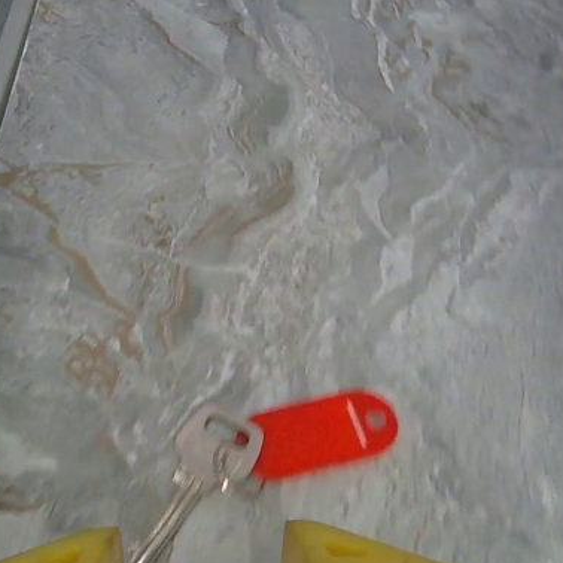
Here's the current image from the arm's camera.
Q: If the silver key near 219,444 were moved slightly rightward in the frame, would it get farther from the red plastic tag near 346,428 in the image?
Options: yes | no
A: no
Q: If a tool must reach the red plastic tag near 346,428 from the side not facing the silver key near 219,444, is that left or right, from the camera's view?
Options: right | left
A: right
